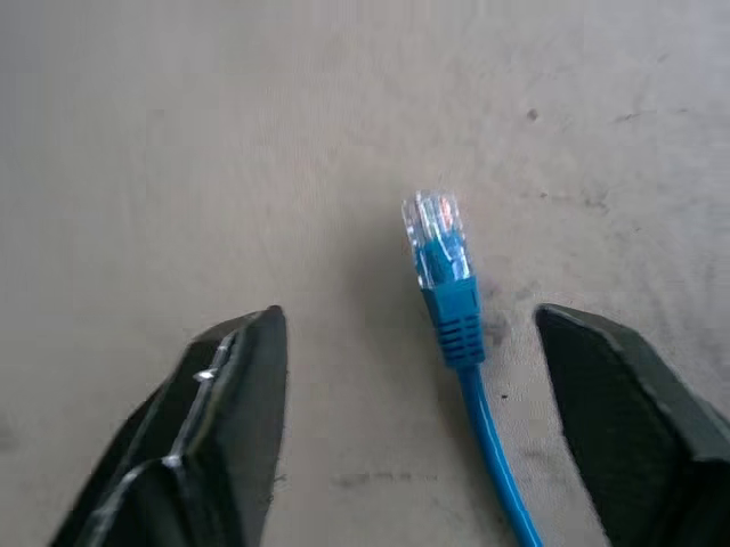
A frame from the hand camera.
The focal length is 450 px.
The picture puts the spot at 449,120 at a depth of 0.12 m.
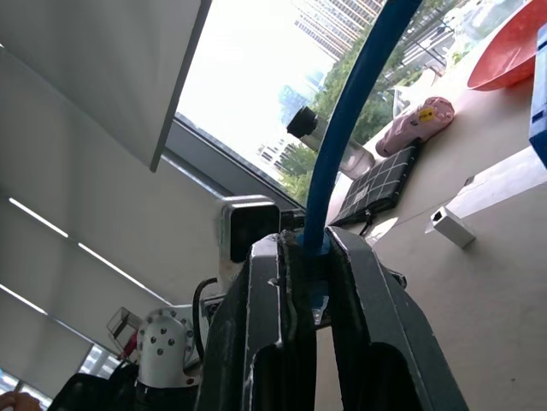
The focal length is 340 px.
The picture puts the spot at 529,342 at a depth of 0.20 m.
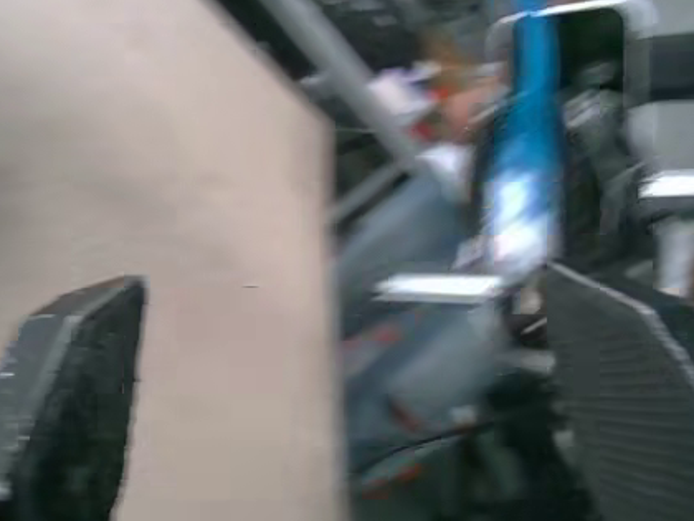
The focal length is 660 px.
The picture puts the spot at 48,315 at a depth of 0.07 m.
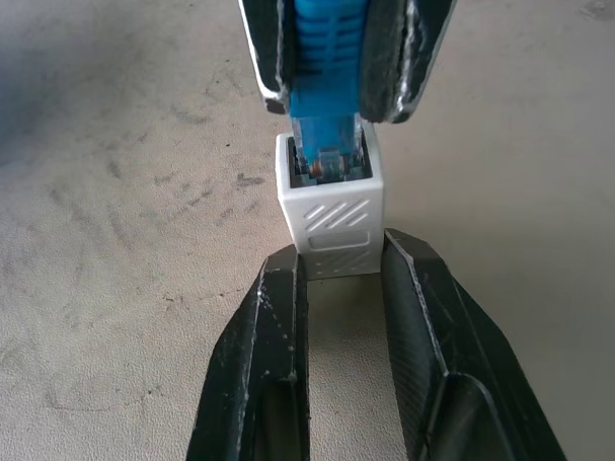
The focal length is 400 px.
The picture puts the spot at 19,372 at a depth of 0.10 m.
